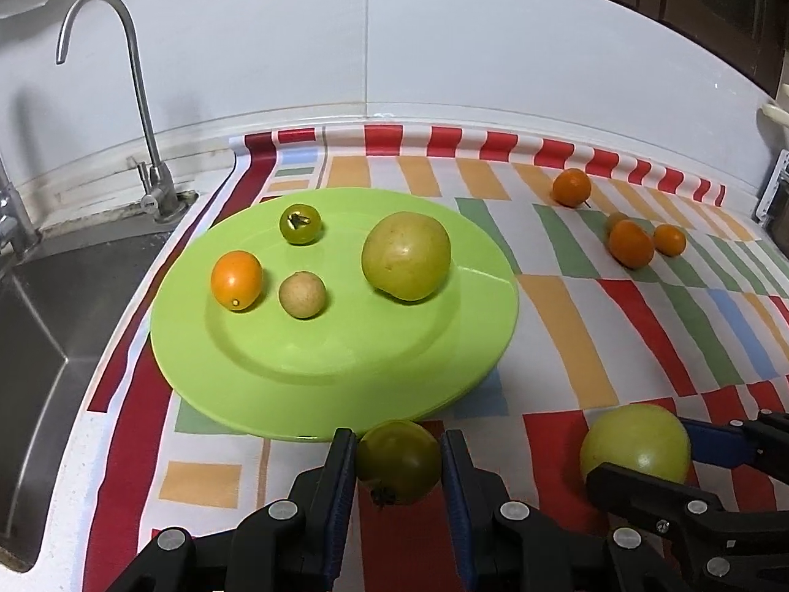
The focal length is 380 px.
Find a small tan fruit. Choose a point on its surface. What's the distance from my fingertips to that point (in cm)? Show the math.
Where the fingertips would meet: pixel (397, 442), depth: about 13.1 cm
Small tan fruit: pixel (301, 291), depth: about 19.5 cm
Forward = object depth - fingertip depth = 19.5 - 13.1 = 6.4 cm
Right of the fingertips: about -5.1 cm
Down from the fingertips: about -6.3 cm
Total distance = sqrt(forward^2 + right^2 + down^2) = sqrt(6.4^2 + (-5.1)^2 + (-6.3)^2) = 10.3 cm
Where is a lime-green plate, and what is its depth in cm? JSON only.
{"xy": [376, 357], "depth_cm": 19.1}
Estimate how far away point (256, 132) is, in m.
0.357
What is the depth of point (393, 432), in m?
0.115
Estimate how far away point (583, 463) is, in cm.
13.8
